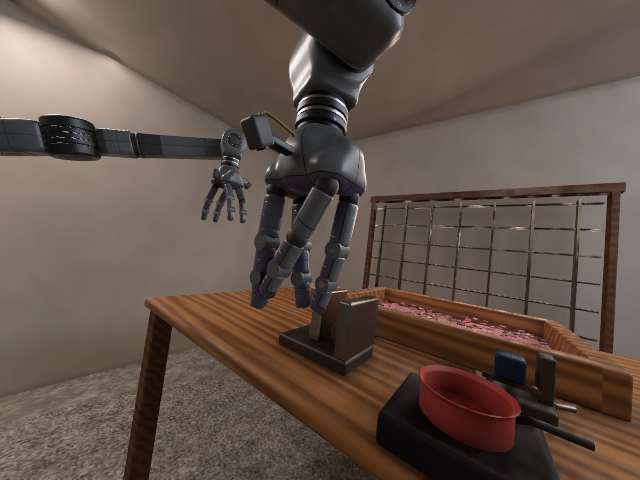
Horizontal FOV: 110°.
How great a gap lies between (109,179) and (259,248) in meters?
2.050

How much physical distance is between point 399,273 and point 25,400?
8.072 feet

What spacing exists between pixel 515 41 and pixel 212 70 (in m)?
1.817

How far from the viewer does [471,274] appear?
5.231ft

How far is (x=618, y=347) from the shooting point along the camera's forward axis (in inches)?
46.45

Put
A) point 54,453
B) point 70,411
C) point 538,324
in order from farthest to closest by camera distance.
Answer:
1. point 70,411
2. point 54,453
3. point 538,324

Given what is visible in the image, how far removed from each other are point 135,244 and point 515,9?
2.665 metres

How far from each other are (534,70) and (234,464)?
264.0cm

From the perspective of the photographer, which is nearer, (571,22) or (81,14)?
(571,22)

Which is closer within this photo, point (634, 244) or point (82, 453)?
point (82, 453)

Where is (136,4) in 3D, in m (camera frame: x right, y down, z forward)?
(-0.970, -1.244, 1.192)

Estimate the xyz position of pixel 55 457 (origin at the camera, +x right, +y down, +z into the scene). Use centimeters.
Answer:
(-120.2, 98.8, 102.5)

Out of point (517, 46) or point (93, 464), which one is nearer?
point (93, 464)

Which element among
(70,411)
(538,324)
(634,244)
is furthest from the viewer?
(70,411)

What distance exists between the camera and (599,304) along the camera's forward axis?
1235 millimetres

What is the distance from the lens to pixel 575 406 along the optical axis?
500mm

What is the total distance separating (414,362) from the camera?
2.043 ft

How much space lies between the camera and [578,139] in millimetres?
1357

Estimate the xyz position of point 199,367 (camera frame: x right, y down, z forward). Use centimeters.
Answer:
(-100.2, 106.0, 187.4)

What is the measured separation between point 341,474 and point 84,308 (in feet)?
6.320

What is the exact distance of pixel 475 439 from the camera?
0.944 feet

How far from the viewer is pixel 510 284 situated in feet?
4.803

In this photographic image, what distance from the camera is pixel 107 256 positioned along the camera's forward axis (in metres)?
1.646
